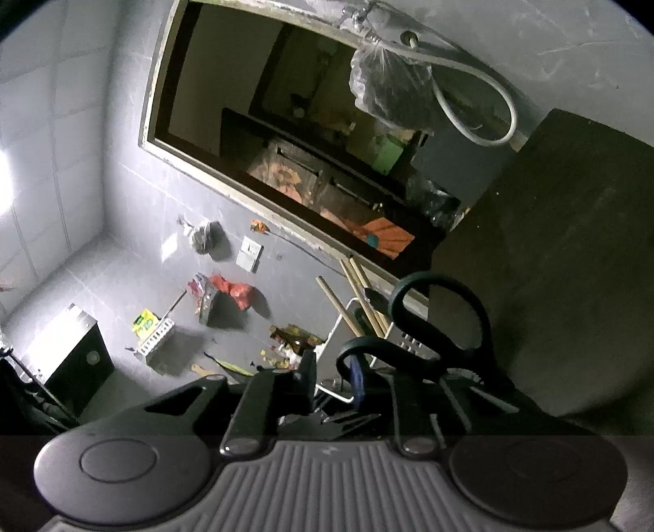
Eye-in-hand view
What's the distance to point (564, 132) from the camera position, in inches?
About 14.1 in from the camera.
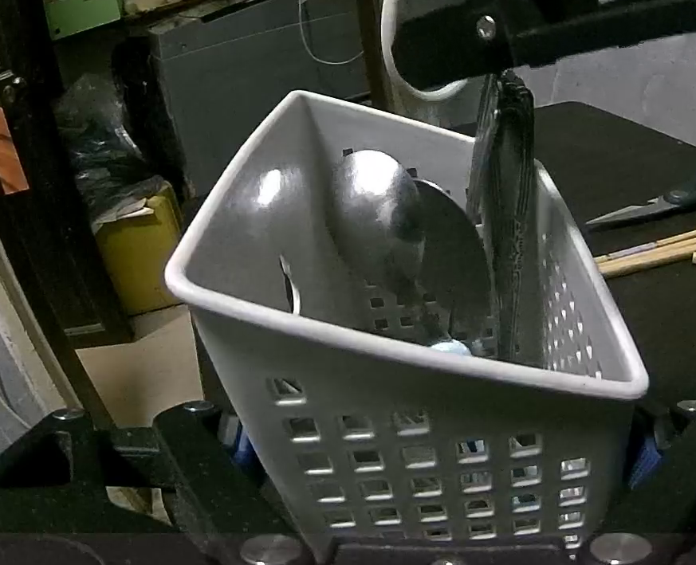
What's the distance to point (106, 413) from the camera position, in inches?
About 45.3 in from the camera.
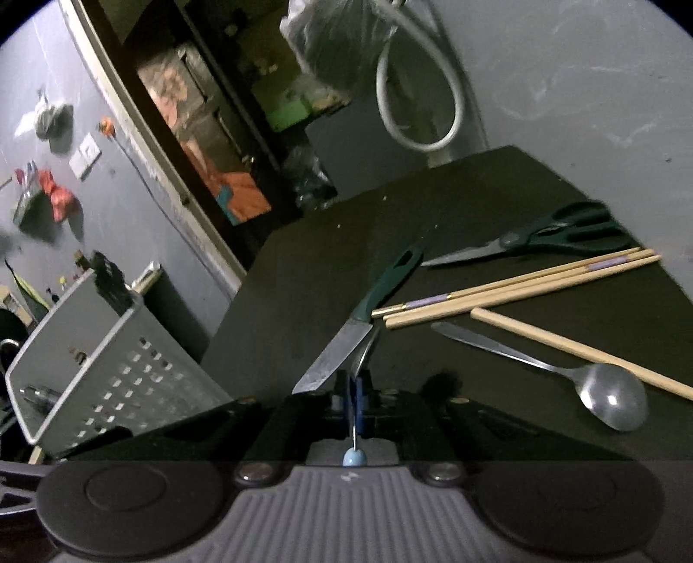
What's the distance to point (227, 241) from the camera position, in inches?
About 39.6 in from the camera.
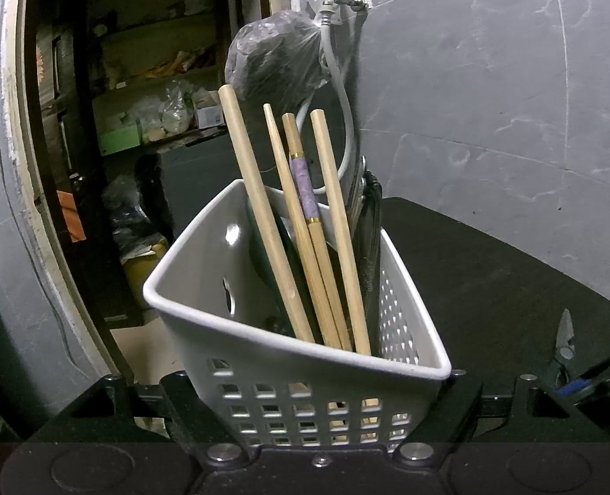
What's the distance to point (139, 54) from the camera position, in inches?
About 59.5 in from the camera.
